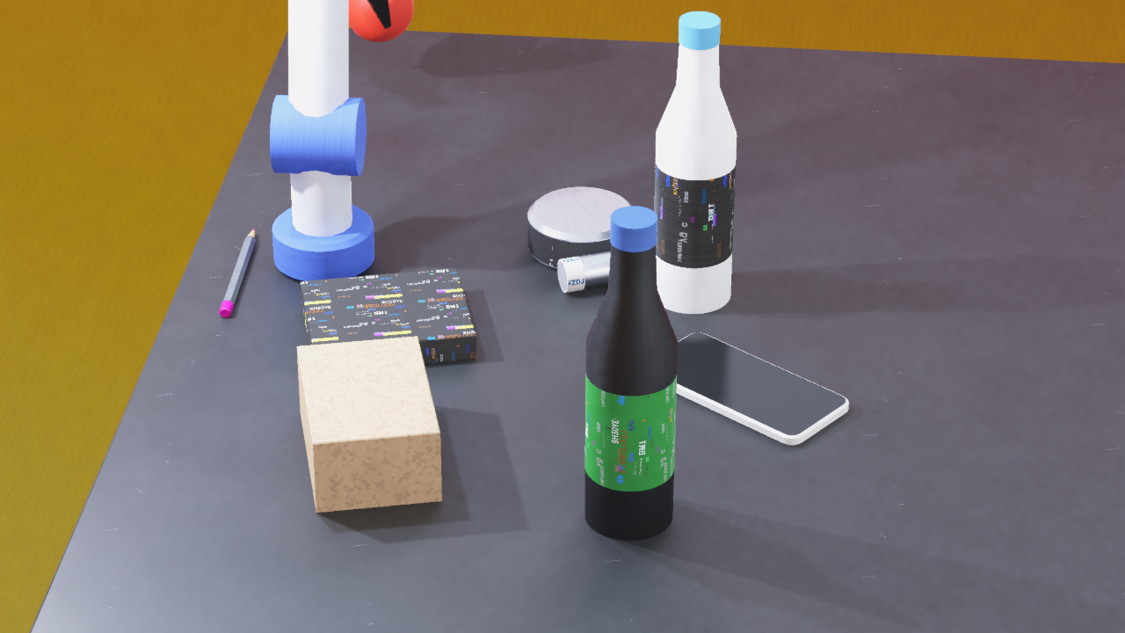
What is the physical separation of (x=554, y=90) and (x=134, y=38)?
2.338m

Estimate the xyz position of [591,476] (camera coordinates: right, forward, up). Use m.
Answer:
(0.020, 1.885, -0.107)

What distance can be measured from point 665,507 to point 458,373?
0.246 meters

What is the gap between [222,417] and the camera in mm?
2024

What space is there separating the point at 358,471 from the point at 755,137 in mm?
628

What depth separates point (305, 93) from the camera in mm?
2128

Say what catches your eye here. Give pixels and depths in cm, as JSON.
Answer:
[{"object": "box", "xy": [369, 425], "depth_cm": 191.2}]

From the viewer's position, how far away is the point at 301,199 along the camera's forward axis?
85.31 inches

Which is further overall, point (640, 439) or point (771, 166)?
point (771, 166)

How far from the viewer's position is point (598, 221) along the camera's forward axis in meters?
2.200

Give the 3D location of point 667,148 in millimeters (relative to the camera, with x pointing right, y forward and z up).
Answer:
(77, 2086, 124)

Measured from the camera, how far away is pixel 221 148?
4.353m

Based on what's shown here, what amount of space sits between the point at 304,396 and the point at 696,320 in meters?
0.342

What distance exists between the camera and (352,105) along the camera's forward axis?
213.8 cm

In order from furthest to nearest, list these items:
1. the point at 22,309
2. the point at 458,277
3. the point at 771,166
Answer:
the point at 22,309 > the point at 771,166 > the point at 458,277

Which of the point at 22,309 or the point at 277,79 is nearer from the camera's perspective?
the point at 277,79

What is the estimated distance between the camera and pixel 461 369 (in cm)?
207.9

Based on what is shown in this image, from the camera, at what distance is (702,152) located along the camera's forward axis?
207.7 cm
